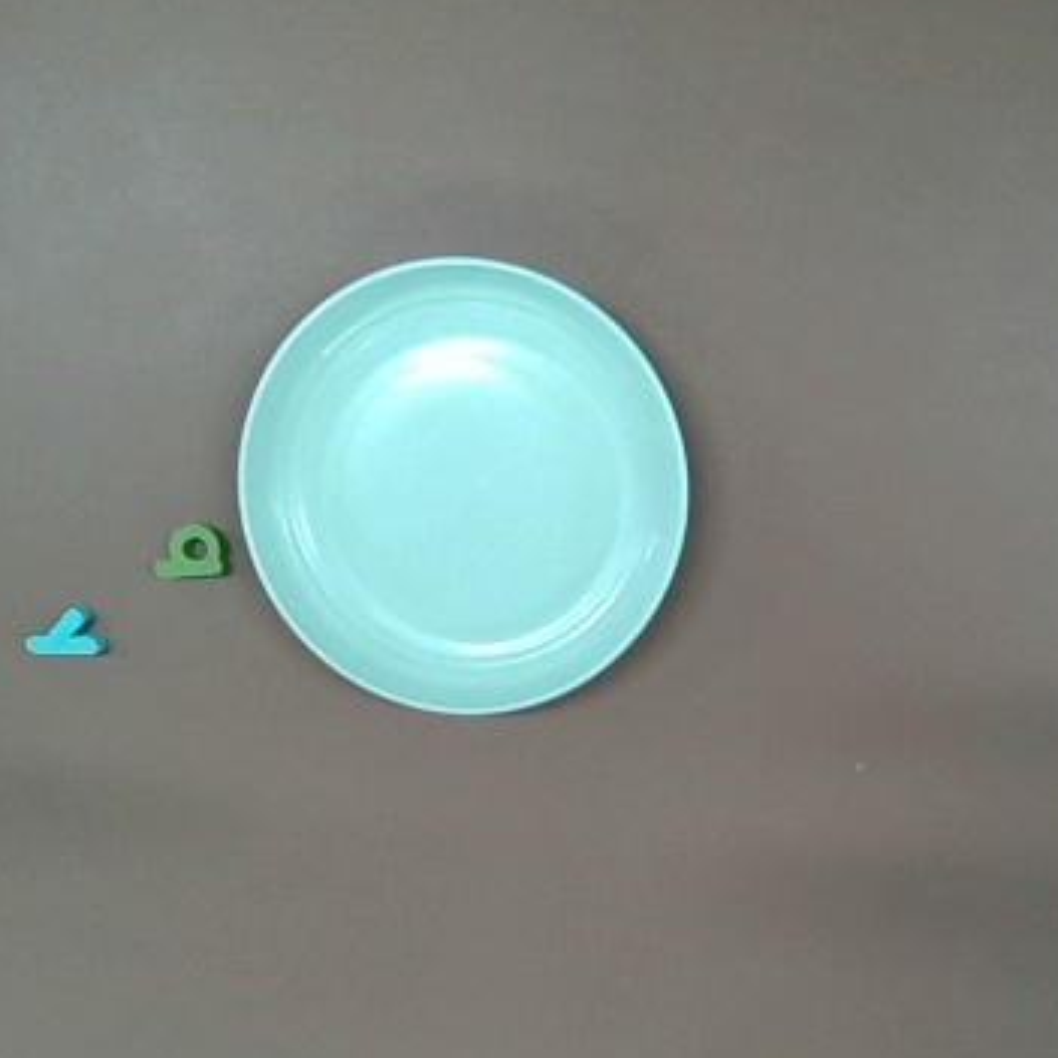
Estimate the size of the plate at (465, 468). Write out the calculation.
True size ≈ 19.9 cm
Edges: (462, 260), (462, 712)
Size in pixels = 712 - 260 = 452 px
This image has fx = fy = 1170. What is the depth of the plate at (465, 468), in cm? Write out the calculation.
Depth = focal length · true size / size in pixels = 1170 · 19.9 / 452 = 51.5 cm
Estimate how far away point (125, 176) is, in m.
0.511
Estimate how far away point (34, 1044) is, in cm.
61.5
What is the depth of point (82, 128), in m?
0.507
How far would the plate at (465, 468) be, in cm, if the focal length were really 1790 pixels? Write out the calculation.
Depth = focal length · true size / size in pixels = 1790 · 19.9 / 452 = 78.8 cm
